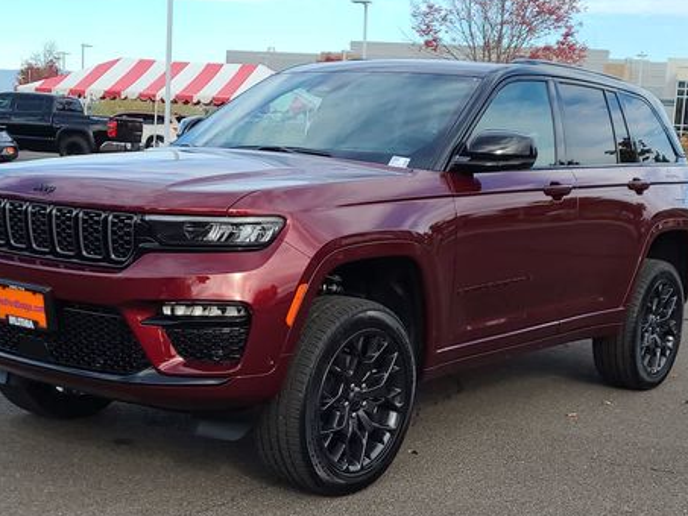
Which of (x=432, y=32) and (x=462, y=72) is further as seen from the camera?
(x=432, y=32)

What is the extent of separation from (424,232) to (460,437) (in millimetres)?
1278

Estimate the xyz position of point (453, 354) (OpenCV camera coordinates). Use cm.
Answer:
(51, 45, 490)

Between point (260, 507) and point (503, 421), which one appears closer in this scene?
point (260, 507)

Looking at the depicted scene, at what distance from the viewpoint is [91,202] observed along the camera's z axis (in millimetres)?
3967

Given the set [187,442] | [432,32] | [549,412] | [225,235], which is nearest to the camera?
[225,235]

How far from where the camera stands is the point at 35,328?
4109 millimetres

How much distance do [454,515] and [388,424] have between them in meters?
0.51

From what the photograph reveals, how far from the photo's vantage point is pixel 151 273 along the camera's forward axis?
3.82 meters

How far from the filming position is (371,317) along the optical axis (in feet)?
14.0

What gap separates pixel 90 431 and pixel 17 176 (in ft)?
4.58

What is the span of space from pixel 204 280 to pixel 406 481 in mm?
1416

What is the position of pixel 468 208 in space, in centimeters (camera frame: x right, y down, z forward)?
(56, -22, 480)

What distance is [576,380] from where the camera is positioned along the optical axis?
6.73 m

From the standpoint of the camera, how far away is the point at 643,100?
676 cm

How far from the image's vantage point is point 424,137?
4962 mm

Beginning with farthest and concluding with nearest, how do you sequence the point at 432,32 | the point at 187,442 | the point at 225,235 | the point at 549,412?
the point at 432,32, the point at 549,412, the point at 187,442, the point at 225,235

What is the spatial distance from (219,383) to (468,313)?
58.2 inches

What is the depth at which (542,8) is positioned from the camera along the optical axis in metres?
31.3

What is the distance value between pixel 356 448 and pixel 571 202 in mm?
1948

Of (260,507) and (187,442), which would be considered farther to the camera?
(187,442)

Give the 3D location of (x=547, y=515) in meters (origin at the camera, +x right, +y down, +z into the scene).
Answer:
(0.82, 1.04, 4.24)

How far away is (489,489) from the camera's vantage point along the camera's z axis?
452 centimetres
